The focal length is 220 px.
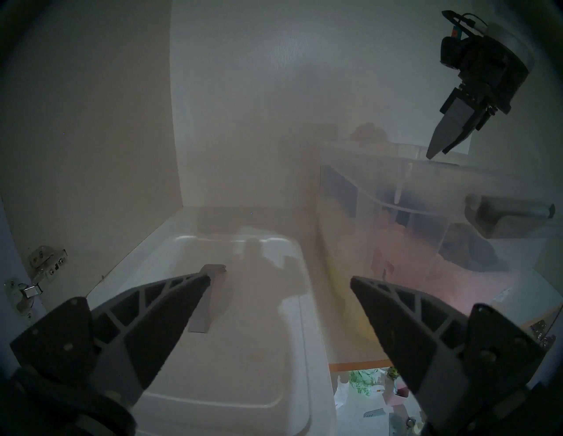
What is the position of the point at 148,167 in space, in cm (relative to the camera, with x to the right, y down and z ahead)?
(-31.2, -11.8, 48.1)

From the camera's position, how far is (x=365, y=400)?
730 millimetres

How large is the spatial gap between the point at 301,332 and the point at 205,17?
749 mm

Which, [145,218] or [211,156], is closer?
[145,218]

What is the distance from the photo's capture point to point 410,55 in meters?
0.527

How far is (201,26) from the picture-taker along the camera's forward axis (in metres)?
0.485

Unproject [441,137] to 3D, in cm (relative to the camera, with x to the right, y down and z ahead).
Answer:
(18.6, -9.2, 22.2)

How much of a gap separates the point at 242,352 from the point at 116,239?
1.074ft

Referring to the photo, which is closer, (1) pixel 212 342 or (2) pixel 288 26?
(1) pixel 212 342

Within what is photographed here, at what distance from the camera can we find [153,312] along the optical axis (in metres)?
0.067

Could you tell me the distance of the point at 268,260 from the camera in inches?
15.86

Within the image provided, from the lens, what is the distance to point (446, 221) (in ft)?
0.463

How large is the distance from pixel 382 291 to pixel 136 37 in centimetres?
59.4

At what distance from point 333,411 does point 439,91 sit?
0.829 metres

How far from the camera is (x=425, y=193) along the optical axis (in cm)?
13.5

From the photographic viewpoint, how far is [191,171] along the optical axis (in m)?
0.642

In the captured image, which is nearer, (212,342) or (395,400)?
(212,342)

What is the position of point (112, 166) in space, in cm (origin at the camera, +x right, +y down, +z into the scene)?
(-30.8, -9.3, 35.4)

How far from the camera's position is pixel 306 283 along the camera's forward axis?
13.57 inches

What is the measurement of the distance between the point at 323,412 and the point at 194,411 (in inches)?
4.66

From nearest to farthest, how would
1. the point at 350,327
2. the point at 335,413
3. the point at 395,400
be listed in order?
the point at 335,413 < the point at 350,327 < the point at 395,400

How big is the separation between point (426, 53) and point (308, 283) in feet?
2.409

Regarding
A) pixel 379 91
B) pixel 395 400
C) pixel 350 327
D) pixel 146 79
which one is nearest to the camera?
pixel 350 327
